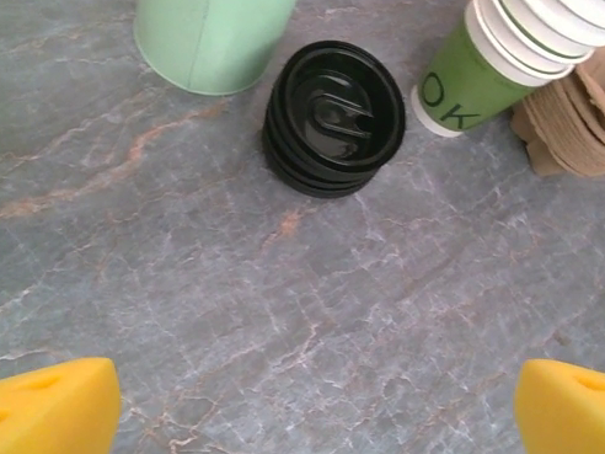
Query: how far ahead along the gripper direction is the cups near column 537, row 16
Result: 9.7 in.
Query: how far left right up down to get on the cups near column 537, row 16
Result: Right 5.3 in, up 1.8 in.
